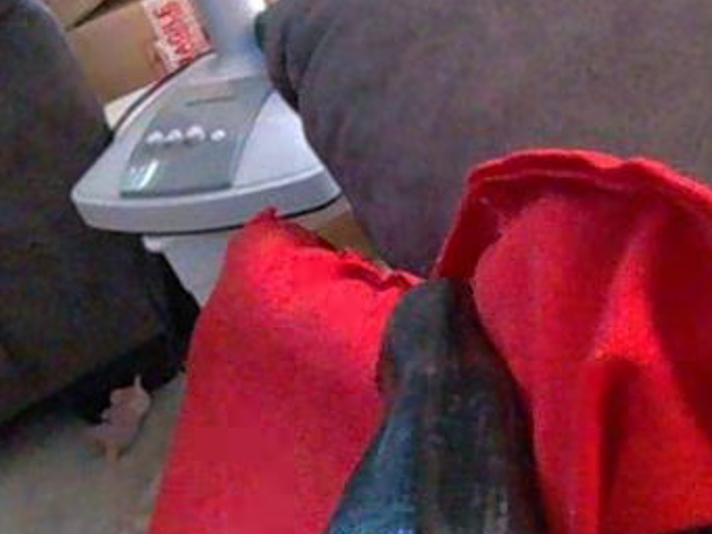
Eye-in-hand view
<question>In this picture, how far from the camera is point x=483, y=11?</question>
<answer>around 25.4 cm</answer>
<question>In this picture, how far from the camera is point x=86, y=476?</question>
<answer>around 99.7 cm</answer>
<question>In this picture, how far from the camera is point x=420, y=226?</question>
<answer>around 25.8 cm</answer>
